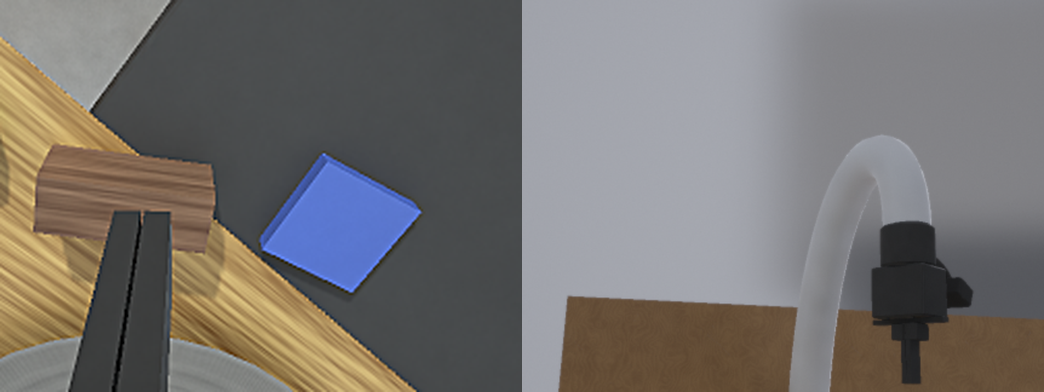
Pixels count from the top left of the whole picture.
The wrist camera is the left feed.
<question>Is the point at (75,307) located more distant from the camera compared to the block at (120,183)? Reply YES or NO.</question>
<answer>YES</answer>
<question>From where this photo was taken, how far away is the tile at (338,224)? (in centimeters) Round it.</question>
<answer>28 cm</answer>
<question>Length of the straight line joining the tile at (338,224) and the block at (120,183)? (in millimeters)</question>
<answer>114 mm</answer>
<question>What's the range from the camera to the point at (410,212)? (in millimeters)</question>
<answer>284 mm</answer>
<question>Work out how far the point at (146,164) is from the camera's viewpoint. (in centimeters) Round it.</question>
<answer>25 cm</answer>
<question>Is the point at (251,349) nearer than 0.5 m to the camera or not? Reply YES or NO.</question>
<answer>YES</answer>
